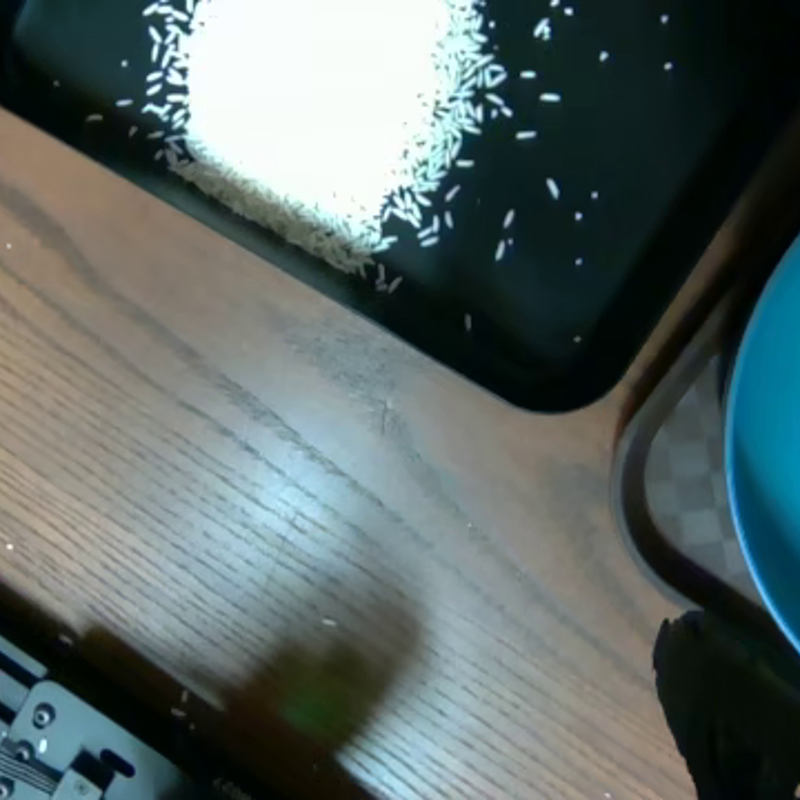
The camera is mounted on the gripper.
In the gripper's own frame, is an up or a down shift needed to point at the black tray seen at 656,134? Move the gripper up.
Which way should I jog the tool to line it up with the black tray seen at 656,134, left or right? Hmm, right.
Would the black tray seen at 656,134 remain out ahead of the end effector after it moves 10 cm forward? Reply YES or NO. YES
